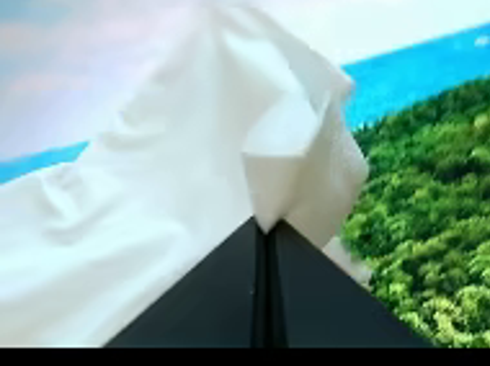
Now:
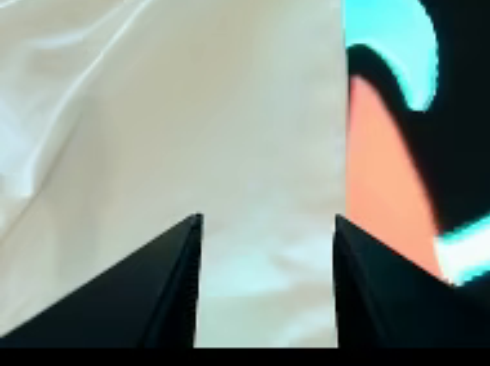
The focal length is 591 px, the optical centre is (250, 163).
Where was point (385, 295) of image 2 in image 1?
on the gripper
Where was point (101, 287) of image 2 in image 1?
on the gripper
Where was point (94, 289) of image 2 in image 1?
on the gripper
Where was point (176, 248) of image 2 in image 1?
on the gripper
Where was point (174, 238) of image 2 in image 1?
on the gripper
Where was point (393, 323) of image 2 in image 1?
on the gripper
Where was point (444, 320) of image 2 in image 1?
on the gripper
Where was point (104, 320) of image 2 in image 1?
on the gripper
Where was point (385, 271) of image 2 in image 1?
on the gripper
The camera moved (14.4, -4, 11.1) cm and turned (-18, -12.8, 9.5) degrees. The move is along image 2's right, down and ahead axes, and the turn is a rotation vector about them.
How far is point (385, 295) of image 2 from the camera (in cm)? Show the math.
In image 1: it moves with the camera, so can't triangulate
Depth by eye ≈ 11.9 cm
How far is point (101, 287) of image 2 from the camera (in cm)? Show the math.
In image 1: it moves with the camera, so can't triangulate
Depth by eye ≈ 11.8 cm
